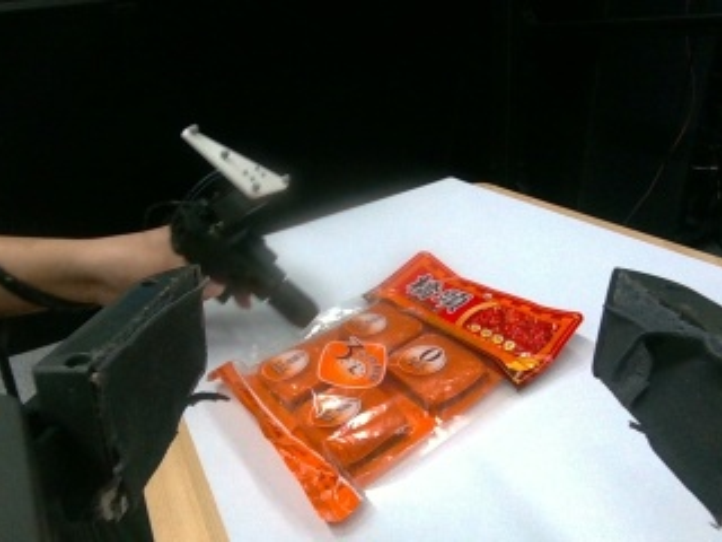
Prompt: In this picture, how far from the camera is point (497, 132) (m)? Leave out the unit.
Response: 1.632

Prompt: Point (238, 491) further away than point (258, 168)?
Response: no

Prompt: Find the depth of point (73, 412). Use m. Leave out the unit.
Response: 0.064

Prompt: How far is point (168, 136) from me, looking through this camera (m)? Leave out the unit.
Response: 1.185

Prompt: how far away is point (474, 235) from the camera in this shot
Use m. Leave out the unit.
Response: 0.593

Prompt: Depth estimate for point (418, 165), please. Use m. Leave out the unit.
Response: 1.613

